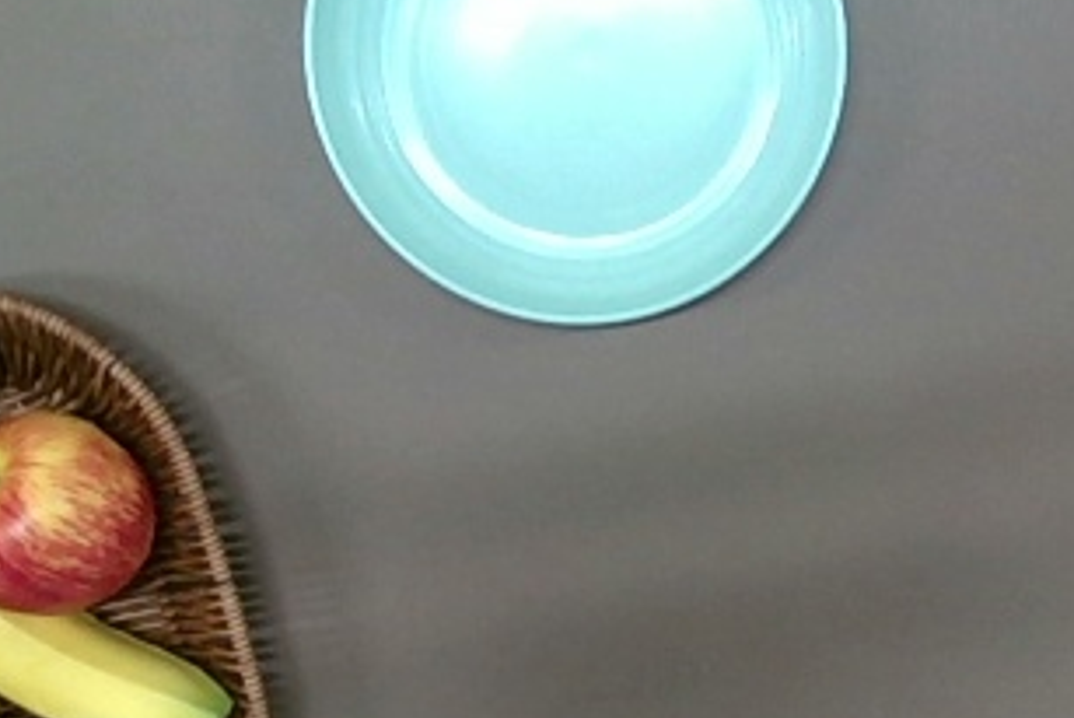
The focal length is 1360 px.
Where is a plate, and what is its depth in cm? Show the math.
Pixel: (578, 26)
Edge pixels: (306, 47), (844, 47)
Size in the image = 844 - 306 = 538 px
Real size ≈ 19.7 cm
Depth = focal length × real size / size in the image = 1360 × 19.7 / 538 = 49.8 cm
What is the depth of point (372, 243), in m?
0.53
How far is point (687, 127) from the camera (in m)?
0.52
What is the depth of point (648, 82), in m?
0.51
